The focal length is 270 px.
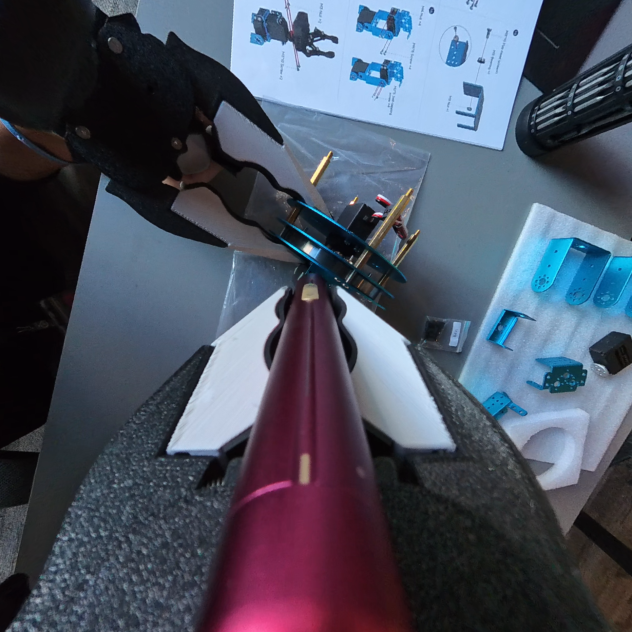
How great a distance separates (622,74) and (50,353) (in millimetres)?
689

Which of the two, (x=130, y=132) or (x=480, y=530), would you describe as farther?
(x=130, y=132)

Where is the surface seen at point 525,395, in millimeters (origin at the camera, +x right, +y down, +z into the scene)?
(280, 107, 369)

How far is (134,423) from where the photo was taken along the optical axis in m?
0.068

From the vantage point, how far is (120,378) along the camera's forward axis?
293 mm

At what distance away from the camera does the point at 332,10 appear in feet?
0.820

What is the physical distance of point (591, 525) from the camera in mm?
1112

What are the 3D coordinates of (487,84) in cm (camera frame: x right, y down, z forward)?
(17.4, -23.6, 28.2)

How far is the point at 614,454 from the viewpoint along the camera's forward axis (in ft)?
1.403

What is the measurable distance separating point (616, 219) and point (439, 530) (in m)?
0.475

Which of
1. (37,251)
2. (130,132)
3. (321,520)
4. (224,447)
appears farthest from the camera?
(37,251)

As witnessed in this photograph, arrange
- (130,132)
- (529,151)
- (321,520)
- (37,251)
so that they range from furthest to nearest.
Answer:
1. (37,251)
2. (529,151)
3. (130,132)
4. (321,520)

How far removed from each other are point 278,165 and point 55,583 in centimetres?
19.8

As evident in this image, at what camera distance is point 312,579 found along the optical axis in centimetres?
3.4

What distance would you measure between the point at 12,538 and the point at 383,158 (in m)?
1.877

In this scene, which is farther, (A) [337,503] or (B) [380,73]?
(B) [380,73]

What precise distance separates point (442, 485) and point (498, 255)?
0.346 m

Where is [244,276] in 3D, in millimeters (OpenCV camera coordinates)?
(-77, -41, 290)

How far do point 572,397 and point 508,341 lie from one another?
141mm

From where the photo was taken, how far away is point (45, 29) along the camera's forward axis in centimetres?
7.3

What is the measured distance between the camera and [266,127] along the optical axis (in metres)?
0.170

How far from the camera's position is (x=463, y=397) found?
0.247 feet

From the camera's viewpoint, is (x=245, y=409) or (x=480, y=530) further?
(x=245, y=409)
